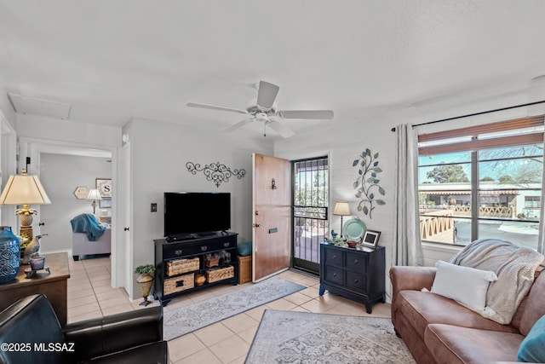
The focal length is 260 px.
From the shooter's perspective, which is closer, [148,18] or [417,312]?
[148,18]

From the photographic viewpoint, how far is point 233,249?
3916mm

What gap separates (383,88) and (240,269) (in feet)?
10.2

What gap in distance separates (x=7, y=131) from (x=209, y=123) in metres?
2.13

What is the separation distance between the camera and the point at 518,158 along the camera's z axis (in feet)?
8.23

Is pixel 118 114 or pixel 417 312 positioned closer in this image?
pixel 417 312

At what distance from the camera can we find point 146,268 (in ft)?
10.7

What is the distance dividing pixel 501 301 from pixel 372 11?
2243 mm

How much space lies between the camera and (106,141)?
12.4ft

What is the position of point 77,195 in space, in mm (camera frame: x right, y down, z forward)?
(-4687, 327, 6199)

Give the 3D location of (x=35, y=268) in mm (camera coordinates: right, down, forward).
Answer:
(-1672, 612, 1822)

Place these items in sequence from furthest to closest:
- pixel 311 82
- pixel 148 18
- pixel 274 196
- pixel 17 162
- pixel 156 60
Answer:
1. pixel 274 196
2. pixel 17 162
3. pixel 311 82
4. pixel 156 60
5. pixel 148 18

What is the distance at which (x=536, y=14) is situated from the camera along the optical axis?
146 cm

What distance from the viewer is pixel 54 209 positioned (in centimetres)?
597

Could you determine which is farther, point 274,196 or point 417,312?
point 274,196

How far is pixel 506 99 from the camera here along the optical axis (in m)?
2.46

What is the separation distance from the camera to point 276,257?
4.41m

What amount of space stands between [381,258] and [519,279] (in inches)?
56.2

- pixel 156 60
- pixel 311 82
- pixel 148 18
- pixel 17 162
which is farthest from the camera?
pixel 17 162

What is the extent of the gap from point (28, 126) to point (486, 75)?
494cm

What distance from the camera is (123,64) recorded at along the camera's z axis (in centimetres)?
201

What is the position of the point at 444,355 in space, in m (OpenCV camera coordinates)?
(1.06, 1.06, 1.59)

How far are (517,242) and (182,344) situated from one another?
336cm
